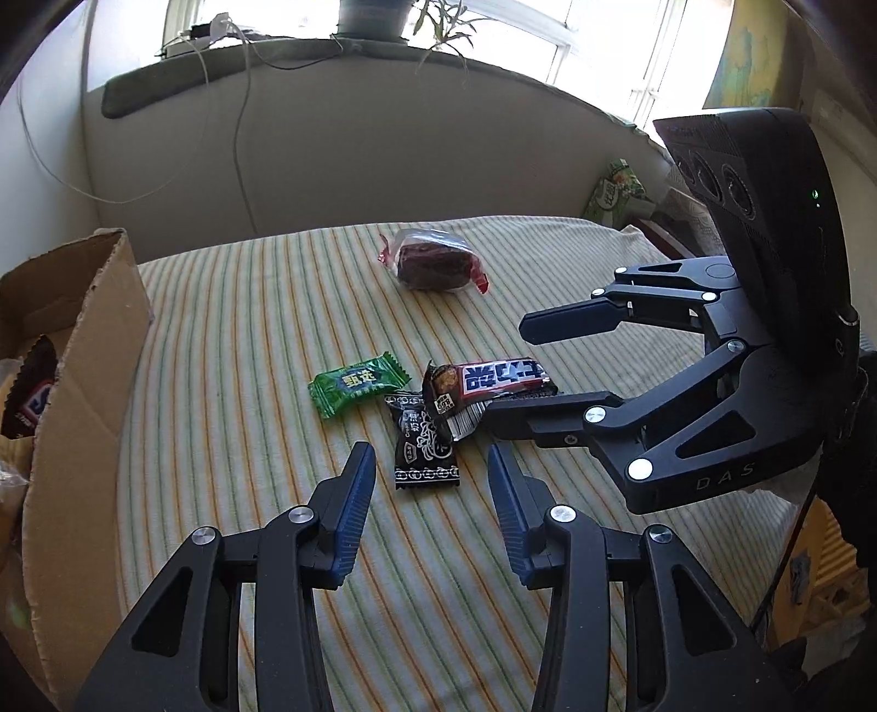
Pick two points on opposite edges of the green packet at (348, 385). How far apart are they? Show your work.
Physical size ≈ 4.6 cm
Opposite edges: (313, 400), (399, 364)
Size in the image = √((399 - 313)² + (400 - 364)²) = 93 px
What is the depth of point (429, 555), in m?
0.116
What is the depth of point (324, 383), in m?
0.152
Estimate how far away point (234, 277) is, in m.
0.193
